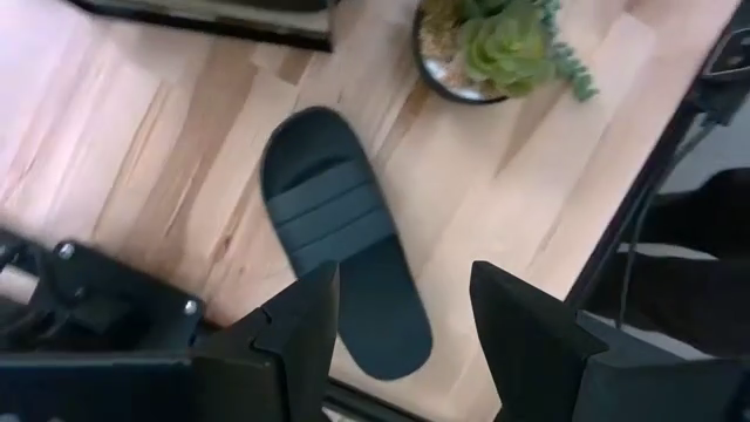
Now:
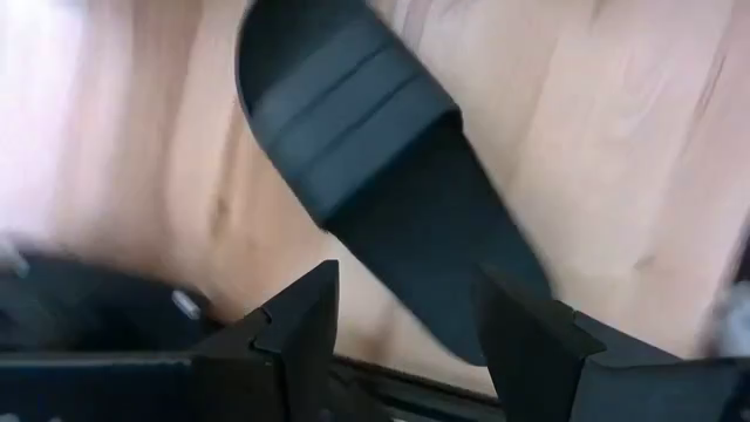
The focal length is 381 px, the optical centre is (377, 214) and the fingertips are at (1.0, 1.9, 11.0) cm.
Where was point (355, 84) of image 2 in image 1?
[341, 201]
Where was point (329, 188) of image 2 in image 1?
[312, 262]
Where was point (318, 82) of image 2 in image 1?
[317, 194]
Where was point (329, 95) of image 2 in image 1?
[323, 204]
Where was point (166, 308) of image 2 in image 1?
[173, 305]
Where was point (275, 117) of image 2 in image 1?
[284, 208]
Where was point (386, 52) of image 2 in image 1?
[364, 186]
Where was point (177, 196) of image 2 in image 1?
[196, 226]
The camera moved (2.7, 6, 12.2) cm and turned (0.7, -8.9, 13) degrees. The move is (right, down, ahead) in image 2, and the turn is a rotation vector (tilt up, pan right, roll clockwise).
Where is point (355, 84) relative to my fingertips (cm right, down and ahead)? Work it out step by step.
Same point in image 1: (341, 201)
Lens distortion: small
Without the rotation = (341, 201) rotated by (-0.7, 8.9, -13) degrees = (398, 207)
Disparity in y = 207 − 84 = 123 px
Pixels from centre = 207 − 214 = -7 px
Depth = (focal length × move down − pixels from centre × move ahead) ÷ disparity = (381 × 6 − (-7) × 12.2) ÷ 123 = (2286 − (-85.4)) ÷ 123 = 2371.4 ÷ 123 = 19.3 cm
Right of the camera = (x − centre x) × depth ÷ focal length = (355 − 377) × 19.3 ÷ 381 = -1.1 cm
Down from the camera = (y − centre y) × depth ÷ focal length = (84 − 214) × 19.3 ÷ 381 = -6.6 cm
From the fingertips = (right, down, depth) − fingertips = (-1.1, -6.6, 19.3) − (1.0, 1.9, 11.0) = (-2.1, -8.5, 8.3) cm
If I closed now, would that point be between the fingertips? no
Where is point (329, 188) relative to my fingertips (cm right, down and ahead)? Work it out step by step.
Same point in image 1: (312, 262)
Lens distortion: small
Without the rotation = (312, 262) rotated by (-0.7, 8.9, -13) degrees = (384, 273)
Disparity in y = 273 − 188 = 85 px
Pixels from centre = 273 − 214 = 59 px
Depth = (focal length × move down − pixels from centre × move ahead) ÷ disparity = (381 × 6 − 59 × 12.2) ÷ 85 = (2286 − 719.8) ÷ 85 = 1566.2 ÷ 85 = 18.4 cm
Right of the camera = (x − centre x) × depth ÷ focal length = (329 − 377) × 18.4 ÷ 381 = -2.3 cm
Down from the camera = (y − centre y) × depth ÷ focal length = (188 − 214) × 18.4 ÷ 381 = -1.3 cm
From the fingertips = (right, down, depth) − fingertips = (-2.3, -1.3, 18.4) − (1.0, 1.9, 11.0) = (-3.3, -3.2, 7.4) cm
If I closed now, would that point be between the fingertips? no
